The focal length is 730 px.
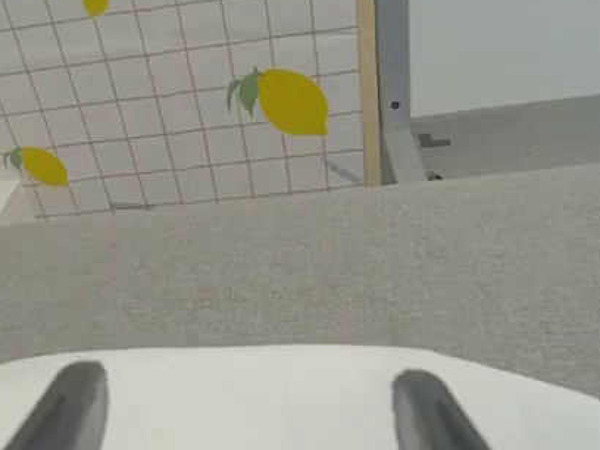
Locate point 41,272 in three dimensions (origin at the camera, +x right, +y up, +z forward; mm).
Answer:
(-130, -23, 351)

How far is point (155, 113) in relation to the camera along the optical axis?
0.837 m

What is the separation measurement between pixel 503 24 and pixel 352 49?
0.263 m

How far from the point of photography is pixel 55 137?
85.6 cm

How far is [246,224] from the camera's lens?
0.372 m

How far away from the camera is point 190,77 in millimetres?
813

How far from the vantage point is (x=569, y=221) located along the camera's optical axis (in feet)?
1.142

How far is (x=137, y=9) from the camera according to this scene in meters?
0.773

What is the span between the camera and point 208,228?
1.216 ft

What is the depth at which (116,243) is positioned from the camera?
369 mm

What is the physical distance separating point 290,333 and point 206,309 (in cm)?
4.1

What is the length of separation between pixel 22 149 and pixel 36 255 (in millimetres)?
548

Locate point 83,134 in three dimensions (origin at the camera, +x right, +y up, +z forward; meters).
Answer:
(-0.259, 0.107, 0.853)

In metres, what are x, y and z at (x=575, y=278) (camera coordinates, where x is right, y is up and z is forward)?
(0.113, -0.023, 0.313)

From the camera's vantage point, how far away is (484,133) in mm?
1040

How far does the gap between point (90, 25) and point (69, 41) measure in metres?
0.032
